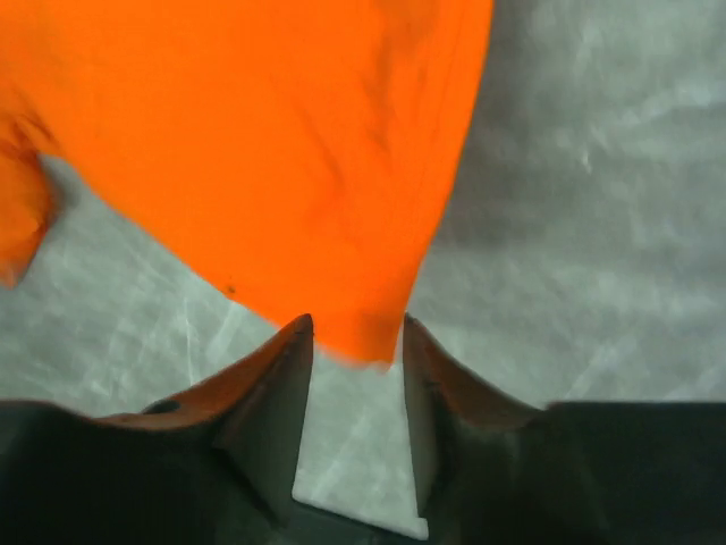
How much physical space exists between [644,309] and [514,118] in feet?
0.449

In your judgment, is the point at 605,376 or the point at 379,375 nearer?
the point at 605,376

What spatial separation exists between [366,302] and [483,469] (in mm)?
229

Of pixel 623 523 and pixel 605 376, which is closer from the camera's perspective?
pixel 623 523

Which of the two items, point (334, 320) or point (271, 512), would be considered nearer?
point (271, 512)

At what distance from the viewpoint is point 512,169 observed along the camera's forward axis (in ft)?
0.880

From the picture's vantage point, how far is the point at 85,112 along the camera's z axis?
0.314 m

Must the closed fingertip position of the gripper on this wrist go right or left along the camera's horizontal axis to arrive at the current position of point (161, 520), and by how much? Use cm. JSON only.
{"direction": "left", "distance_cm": 2.0}

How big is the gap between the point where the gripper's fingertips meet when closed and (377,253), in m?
0.132

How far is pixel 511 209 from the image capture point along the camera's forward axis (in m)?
0.273

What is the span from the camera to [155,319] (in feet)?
1.192

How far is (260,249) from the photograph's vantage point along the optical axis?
0.304m

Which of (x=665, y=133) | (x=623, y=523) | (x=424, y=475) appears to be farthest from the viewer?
(x=665, y=133)

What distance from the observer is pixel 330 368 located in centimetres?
32.7

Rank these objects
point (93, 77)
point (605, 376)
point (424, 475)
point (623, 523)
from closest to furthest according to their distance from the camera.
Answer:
point (623, 523) → point (424, 475) → point (605, 376) → point (93, 77)

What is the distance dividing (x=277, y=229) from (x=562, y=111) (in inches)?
7.45

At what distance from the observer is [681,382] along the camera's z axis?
0.867 ft

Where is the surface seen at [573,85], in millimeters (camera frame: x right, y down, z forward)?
(114, -105, 251)

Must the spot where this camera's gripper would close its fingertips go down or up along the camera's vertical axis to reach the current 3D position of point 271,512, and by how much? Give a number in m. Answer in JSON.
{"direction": "down", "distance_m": 0.032}

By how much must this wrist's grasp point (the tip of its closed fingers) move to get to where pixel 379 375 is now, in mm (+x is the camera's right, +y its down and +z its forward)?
(11, 56, 169)

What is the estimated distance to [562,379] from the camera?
0.283 meters

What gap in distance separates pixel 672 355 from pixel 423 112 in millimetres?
205

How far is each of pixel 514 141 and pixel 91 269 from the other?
1.139ft

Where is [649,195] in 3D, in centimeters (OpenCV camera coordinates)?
(15.7, -4.2, 25.1)

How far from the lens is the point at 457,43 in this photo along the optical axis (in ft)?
0.799

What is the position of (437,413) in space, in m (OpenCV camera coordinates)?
(0.011, 0.023, 0.073)

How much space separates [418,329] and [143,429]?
0.091 metres
